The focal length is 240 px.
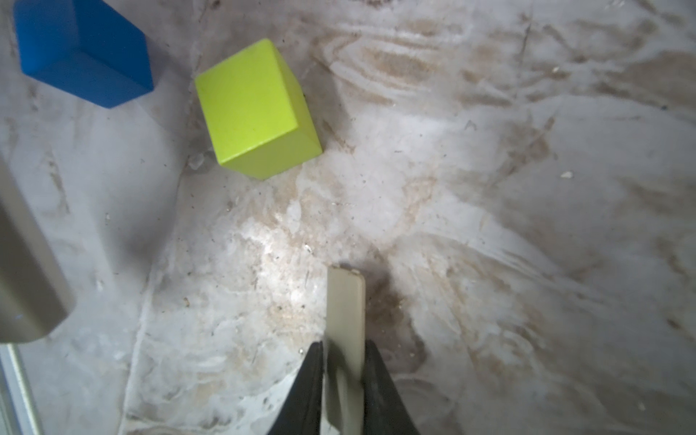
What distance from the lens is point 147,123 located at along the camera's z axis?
0.121 m

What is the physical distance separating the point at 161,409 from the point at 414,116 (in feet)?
0.547

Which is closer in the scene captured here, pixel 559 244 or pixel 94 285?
pixel 559 244

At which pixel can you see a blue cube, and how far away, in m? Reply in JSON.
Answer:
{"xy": [82, 53], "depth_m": 0.093}

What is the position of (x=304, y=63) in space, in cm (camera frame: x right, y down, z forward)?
(-1.6, -6.2, 10.7)

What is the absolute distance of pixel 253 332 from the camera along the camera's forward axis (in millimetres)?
107

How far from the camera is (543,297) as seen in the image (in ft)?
0.288

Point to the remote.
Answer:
[23, 256]

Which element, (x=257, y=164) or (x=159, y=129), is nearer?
(x=257, y=164)

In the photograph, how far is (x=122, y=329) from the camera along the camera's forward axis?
11.9 centimetres

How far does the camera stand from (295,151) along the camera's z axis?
0.299 feet

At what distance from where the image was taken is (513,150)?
0.091 meters

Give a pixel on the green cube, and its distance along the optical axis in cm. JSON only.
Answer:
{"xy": [256, 109], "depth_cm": 7.8}

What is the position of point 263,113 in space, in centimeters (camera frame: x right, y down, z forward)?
(-2.5, -3.0, 7.7)

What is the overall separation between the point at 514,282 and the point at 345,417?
0.247 ft

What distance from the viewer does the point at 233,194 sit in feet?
0.363

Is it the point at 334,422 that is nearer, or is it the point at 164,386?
the point at 334,422

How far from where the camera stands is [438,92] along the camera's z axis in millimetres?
97

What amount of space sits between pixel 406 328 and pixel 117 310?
0.450 feet

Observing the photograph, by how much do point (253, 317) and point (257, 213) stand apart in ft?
0.140
